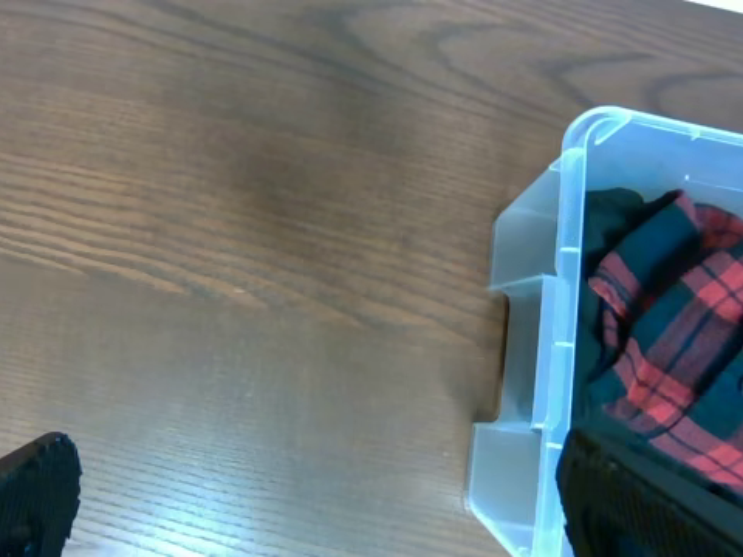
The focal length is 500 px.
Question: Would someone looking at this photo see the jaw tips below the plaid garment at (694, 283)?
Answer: yes

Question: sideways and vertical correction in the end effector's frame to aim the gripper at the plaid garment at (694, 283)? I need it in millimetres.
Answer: right: 230 millimetres; down: 60 millimetres

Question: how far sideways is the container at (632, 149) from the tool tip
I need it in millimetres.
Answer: right: 196 millimetres

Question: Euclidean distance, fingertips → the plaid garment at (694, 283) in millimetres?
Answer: 307 millimetres

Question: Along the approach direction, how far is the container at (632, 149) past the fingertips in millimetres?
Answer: 233 millimetres

